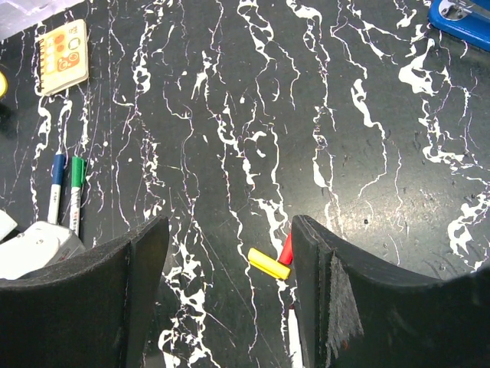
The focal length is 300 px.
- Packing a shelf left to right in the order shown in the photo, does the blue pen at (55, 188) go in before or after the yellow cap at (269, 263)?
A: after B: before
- B
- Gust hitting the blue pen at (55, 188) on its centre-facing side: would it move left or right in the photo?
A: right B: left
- B
